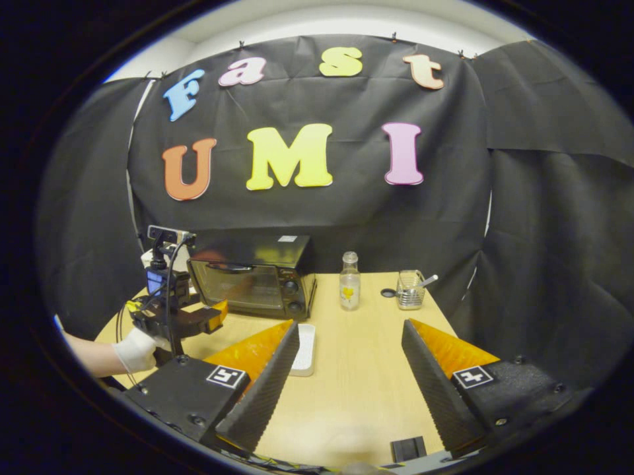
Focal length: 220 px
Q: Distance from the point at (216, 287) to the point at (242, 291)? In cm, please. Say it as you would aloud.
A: eight centimetres
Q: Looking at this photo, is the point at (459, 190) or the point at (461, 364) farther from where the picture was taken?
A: the point at (459, 190)
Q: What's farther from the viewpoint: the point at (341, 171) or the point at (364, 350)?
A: the point at (341, 171)
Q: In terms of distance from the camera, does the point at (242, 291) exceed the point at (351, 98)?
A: no
